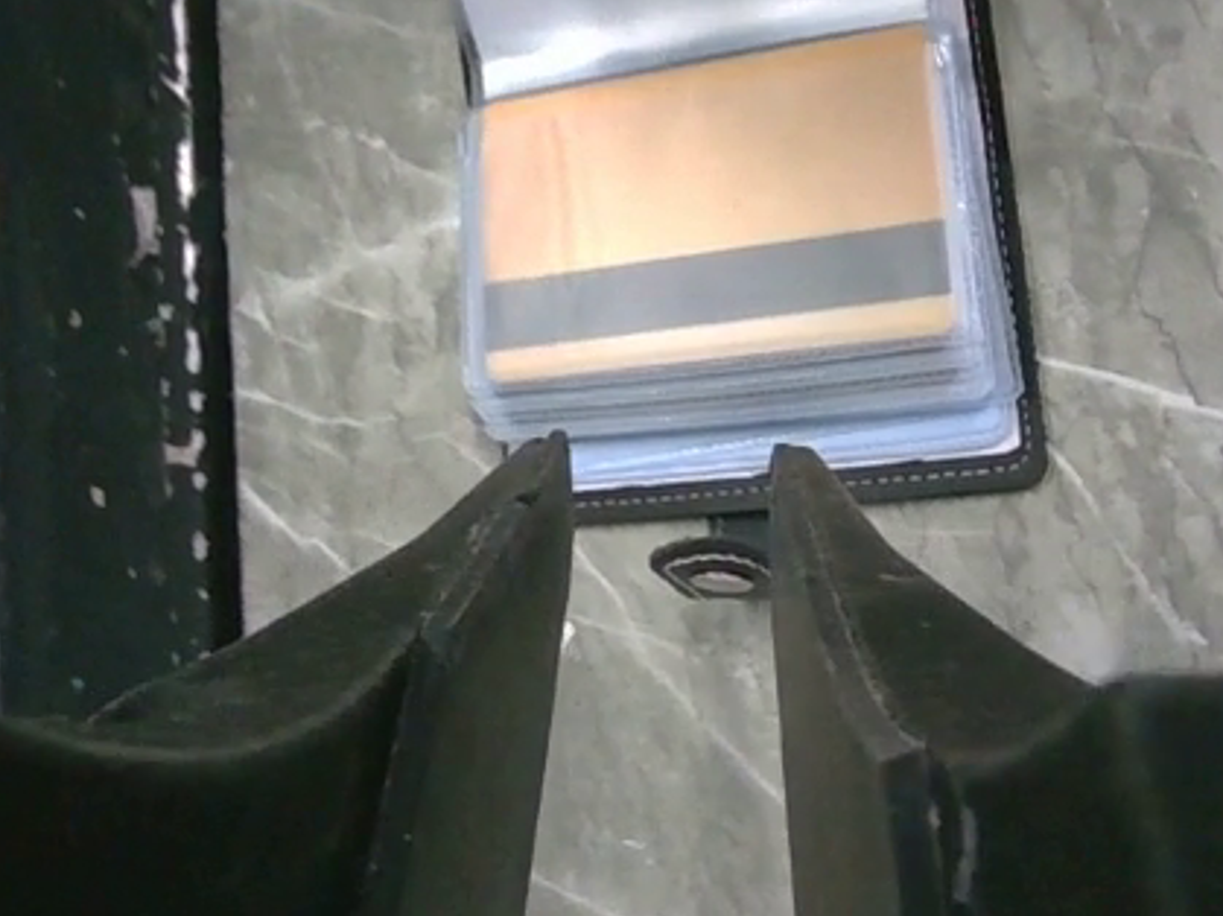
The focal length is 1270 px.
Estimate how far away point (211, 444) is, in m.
0.280
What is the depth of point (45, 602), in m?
0.289
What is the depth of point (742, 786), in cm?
23.8
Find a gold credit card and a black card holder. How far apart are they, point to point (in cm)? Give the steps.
Gold credit card: pixel (710, 211), depth ≈ 22.3 cm
Black card holder: pixel (1011, 468), depth ≈ 22.3 cm
Difference in the image plane ≈ 6.9 cm
Depth difference = 22.3 - 22.3 = 0.0 cm
Distance = sqrt(difference in the image plane^2 + depth difference^2) = sqrt(6.9^2 + 0.0^2) = 6.9 cm
